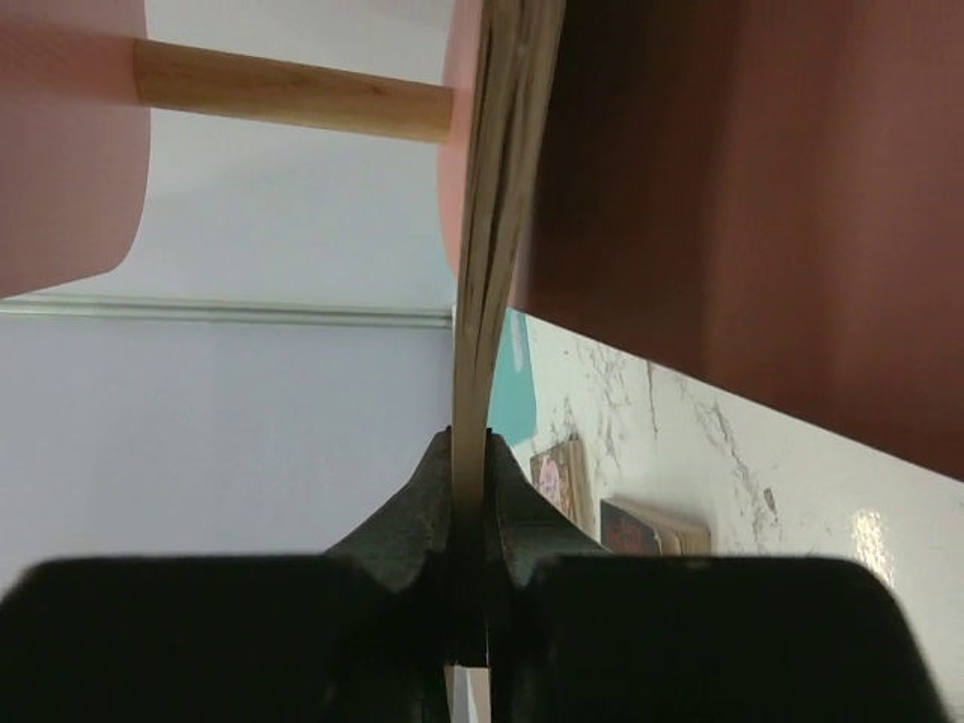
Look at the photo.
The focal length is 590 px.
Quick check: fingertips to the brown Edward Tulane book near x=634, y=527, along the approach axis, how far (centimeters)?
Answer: ~11.3 cm
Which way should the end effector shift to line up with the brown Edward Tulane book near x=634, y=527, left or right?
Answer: Right
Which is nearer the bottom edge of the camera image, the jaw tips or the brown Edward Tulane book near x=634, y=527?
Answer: The brown Edward Tulane book near x=634, y=527
